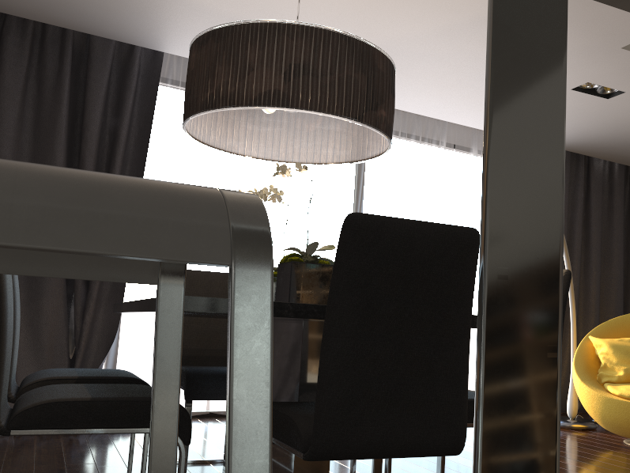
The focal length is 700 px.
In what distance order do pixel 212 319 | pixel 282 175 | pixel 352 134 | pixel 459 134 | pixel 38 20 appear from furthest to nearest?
pixel 459 134, pixel 38 20, pixel 212 319, pixel 352 134, pixel 282 175

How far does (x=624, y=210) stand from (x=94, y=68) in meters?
5.25

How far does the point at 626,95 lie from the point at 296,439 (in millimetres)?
4250

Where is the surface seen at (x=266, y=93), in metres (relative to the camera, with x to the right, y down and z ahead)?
(-0.16, -0.47, 2.35)

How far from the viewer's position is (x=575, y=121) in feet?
18.2

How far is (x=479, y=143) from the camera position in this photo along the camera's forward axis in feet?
21.8

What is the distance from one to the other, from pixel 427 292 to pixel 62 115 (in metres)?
3.77

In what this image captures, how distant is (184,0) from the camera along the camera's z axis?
4.06 m

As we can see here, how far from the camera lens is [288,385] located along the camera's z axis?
7.51 ft

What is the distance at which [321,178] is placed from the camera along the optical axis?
19.2ft

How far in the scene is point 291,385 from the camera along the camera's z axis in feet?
7.44

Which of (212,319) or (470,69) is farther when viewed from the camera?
(470,69)

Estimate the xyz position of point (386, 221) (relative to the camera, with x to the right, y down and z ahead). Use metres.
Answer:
(0.17, -0.04, 1.60)

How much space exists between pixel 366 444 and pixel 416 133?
494 cm

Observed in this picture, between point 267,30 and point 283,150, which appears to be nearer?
point 267,30

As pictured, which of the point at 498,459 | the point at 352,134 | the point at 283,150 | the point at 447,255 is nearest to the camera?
the point at 498,459

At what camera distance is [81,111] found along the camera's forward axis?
497cm

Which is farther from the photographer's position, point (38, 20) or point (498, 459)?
point (38, 20)

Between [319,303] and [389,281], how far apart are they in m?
0.73

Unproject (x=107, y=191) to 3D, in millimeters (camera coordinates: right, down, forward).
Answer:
(-137, -30, 481)

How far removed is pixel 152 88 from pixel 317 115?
9.79ft

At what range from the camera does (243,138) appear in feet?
9.15

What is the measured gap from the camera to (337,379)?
1.58m
